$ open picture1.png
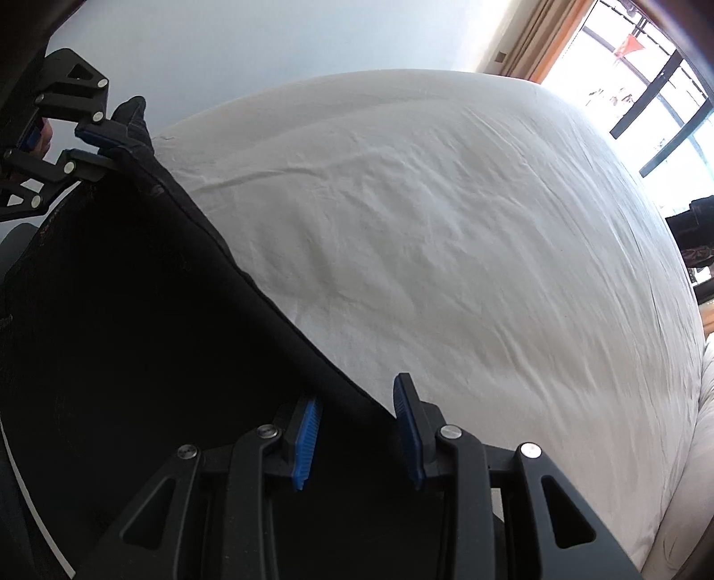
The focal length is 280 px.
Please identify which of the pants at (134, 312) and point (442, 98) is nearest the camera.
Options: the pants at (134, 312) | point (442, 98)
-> the pants at (134, 312)
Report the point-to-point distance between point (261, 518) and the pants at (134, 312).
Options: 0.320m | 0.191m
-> 0.191m
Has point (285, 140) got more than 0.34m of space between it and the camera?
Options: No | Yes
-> No
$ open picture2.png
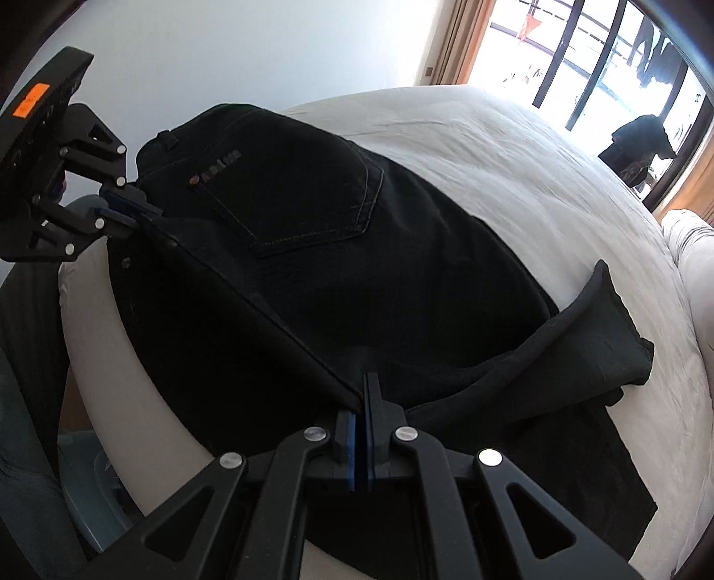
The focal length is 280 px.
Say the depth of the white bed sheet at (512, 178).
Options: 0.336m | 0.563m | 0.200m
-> 0.336m
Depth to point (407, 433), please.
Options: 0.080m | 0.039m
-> 0.080m
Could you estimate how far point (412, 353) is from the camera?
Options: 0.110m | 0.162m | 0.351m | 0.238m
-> 0.162m
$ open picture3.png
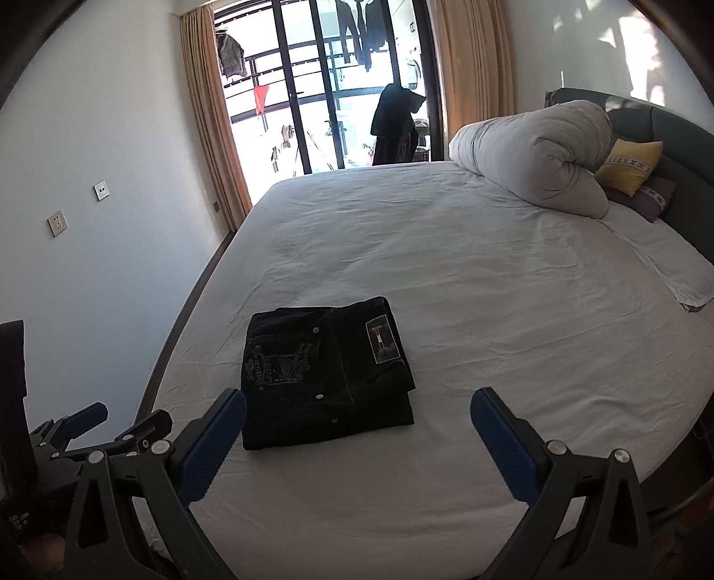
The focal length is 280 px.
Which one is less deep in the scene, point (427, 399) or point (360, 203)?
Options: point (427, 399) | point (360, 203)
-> point (427, 399)
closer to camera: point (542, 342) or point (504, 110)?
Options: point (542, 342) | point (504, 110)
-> point (542, 342)
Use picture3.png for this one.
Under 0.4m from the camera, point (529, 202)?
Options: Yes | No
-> No
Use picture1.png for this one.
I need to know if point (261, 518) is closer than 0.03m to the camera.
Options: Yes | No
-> No
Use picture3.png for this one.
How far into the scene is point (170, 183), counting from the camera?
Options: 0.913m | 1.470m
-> 1.470m
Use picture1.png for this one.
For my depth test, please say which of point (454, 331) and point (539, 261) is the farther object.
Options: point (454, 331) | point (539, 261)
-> point (539, 261)
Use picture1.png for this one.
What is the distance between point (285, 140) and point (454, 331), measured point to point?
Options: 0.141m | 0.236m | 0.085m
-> 0.236m
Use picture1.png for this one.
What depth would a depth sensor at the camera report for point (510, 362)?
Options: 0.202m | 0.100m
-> 0.202m
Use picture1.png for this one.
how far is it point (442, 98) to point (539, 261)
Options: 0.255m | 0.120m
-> 0.255m
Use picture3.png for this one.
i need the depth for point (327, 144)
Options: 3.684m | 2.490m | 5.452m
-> 2.490m
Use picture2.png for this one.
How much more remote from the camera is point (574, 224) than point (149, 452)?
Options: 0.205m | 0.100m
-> 0.205m
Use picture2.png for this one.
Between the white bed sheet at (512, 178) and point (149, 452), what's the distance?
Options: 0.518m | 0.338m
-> 0.518m
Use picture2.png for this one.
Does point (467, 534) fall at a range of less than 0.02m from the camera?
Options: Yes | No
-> No
